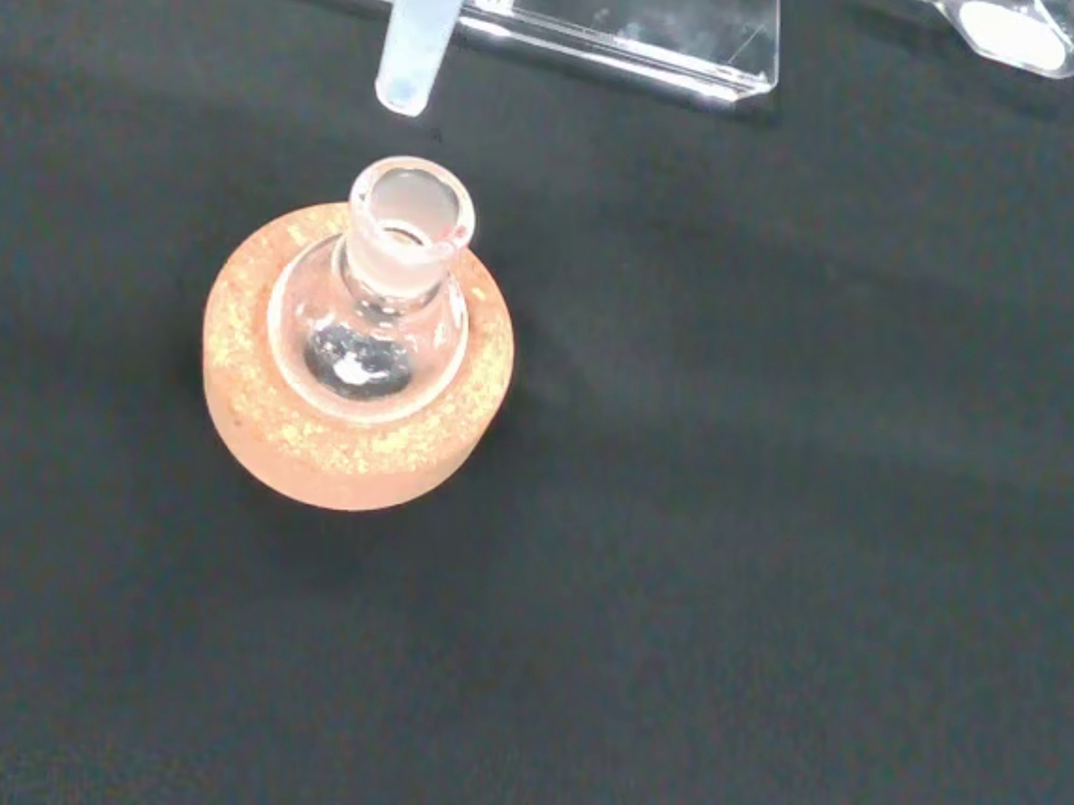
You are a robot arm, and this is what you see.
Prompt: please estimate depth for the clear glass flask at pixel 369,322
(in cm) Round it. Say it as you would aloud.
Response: twenty-eight centimetres

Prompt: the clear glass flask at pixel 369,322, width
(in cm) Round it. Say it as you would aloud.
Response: five centimetres

